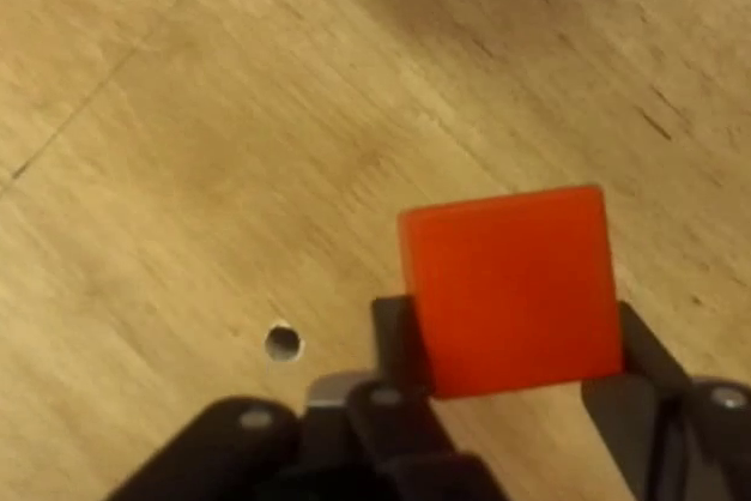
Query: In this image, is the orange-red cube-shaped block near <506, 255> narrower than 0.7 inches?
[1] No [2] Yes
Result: [1]
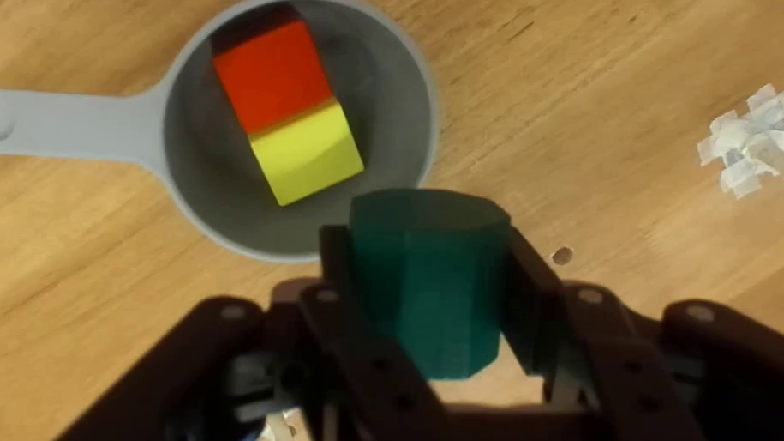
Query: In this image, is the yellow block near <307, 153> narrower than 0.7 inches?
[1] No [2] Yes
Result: [1]
